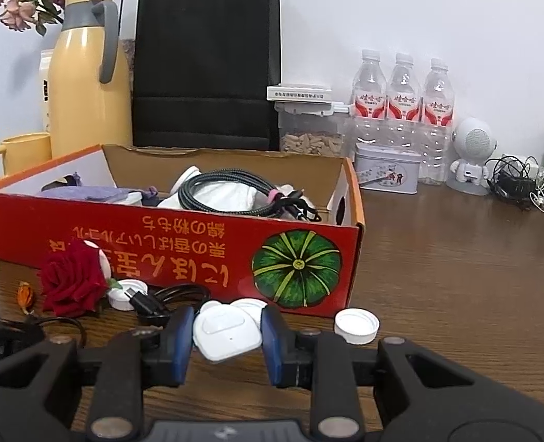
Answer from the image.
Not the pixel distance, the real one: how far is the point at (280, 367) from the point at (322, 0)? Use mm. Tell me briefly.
I'd say 713 mm.
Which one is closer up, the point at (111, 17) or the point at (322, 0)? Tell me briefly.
Should be the point at (111, 17).
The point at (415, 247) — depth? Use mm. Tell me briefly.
401 mm, roughly.
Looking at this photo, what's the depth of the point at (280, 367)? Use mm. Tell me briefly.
The camera is 98 mm from the point at (280, 367).
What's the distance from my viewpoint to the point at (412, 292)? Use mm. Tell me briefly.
309 mm from the camera.
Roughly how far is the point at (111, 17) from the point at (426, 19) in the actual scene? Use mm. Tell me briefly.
I get 551 mm.
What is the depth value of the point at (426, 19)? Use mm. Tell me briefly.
The camera is 614 mm from the point at (426, 19).
